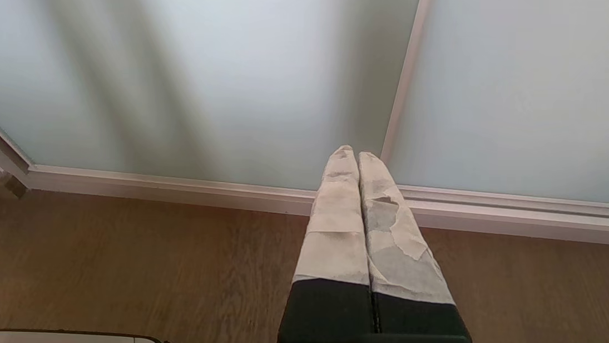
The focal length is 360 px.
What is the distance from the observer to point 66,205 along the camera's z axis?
2.886 ft

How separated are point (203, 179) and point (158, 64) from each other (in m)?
0.307

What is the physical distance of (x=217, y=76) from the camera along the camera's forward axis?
587 millimetres

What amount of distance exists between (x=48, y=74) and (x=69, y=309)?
1.501 feet

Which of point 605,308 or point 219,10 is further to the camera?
point 605,308

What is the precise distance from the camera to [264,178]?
799 mm

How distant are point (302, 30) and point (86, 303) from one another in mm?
682

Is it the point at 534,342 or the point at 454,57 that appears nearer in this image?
the point at 454,57

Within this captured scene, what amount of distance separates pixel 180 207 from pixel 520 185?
0.770m

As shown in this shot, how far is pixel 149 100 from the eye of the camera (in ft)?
2.126

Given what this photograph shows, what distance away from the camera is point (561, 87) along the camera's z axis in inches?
21.01

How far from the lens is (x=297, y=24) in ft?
1.639

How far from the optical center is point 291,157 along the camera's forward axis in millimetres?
732

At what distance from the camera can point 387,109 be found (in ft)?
1.972

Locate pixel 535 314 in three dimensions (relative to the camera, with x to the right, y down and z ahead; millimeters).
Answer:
(493, 306, 731)

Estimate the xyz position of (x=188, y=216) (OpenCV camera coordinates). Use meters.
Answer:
(-0.277, 0.107, 0.859)
